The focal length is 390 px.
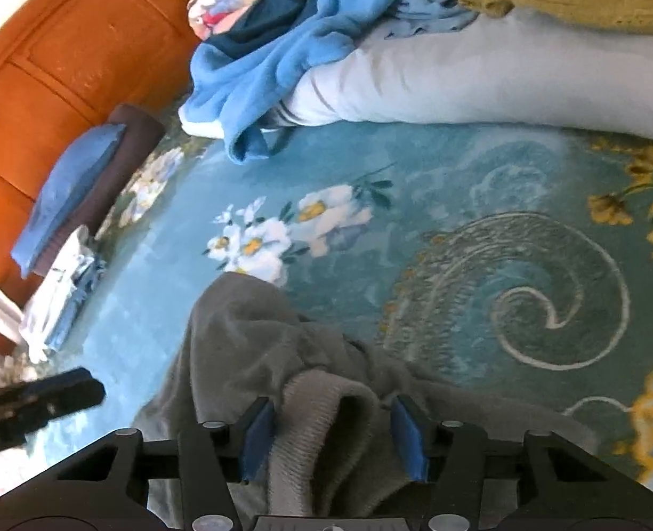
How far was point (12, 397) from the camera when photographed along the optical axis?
0.221 metres

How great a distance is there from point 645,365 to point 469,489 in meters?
0.162

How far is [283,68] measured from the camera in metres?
0.416

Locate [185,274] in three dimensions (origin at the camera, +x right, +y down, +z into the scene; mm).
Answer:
(-172, 8, 470)

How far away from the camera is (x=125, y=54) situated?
37.87 inches

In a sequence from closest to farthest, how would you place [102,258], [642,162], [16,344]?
1. [642,162]
2. [102,258]
3. [16,344]

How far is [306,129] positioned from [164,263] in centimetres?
26.0

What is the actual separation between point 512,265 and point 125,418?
41.2cm

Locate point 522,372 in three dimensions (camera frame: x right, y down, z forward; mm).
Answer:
(105, 55, 191)

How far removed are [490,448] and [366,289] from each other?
0.675 ft

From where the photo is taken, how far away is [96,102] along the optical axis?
94.2 centimetres

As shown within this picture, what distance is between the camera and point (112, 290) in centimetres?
59.6

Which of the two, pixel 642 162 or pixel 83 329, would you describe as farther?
pixel 83 329

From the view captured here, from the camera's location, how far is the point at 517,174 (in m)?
0.265

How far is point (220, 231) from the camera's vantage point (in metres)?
0.475

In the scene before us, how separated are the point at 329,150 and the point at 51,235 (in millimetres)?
726

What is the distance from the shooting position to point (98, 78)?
92.7 centimetres

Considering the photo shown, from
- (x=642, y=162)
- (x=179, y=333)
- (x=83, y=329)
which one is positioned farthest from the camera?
(x=83, y=329)

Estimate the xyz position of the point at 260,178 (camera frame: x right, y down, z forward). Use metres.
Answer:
(-0.080, -0.108, 0.483)

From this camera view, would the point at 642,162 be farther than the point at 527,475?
Yes

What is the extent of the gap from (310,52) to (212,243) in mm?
251

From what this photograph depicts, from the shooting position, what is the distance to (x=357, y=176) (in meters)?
0.370

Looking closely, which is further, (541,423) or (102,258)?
(102,258)
